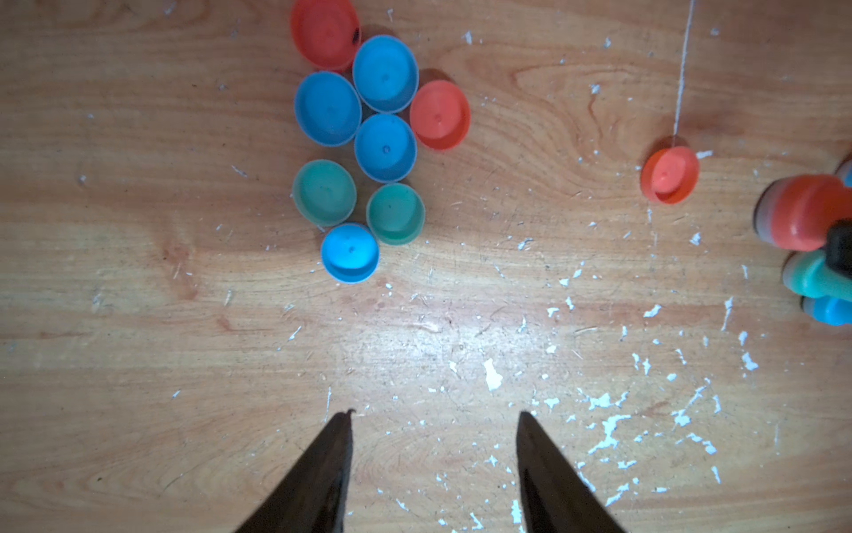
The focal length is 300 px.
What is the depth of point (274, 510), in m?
0.061
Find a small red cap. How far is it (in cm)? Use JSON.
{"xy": [670, 173], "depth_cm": 15.4}
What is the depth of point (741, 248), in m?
0.175
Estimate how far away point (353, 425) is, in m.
0.170
